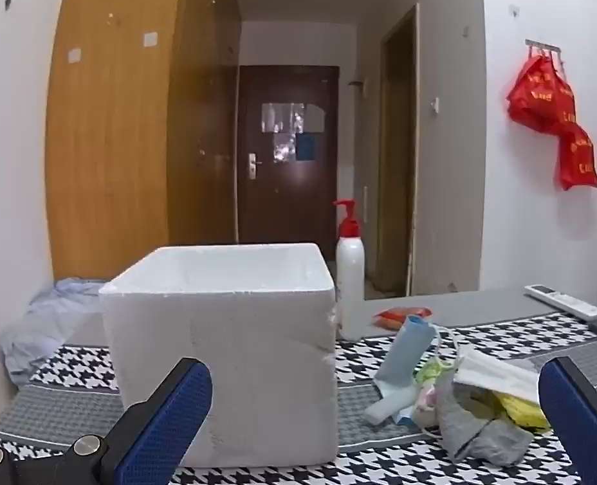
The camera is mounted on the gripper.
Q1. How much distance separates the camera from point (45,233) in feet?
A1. 4.8 feet

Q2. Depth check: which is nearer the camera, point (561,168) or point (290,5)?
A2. point (561,168)

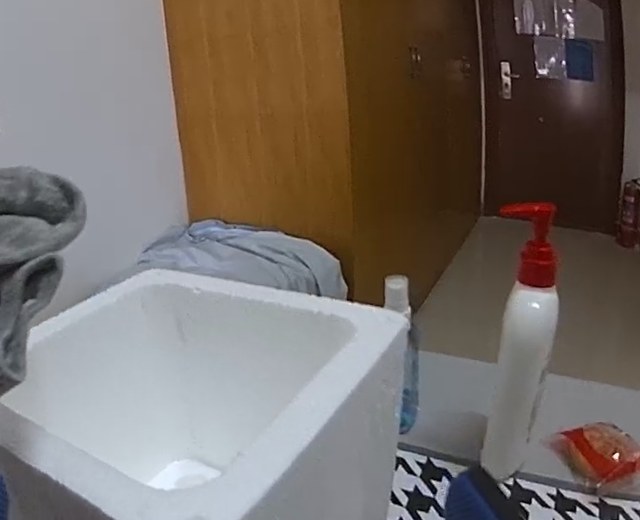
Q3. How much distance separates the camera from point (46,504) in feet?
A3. 0.5 feet

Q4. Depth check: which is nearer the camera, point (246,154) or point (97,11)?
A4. point (97,11)

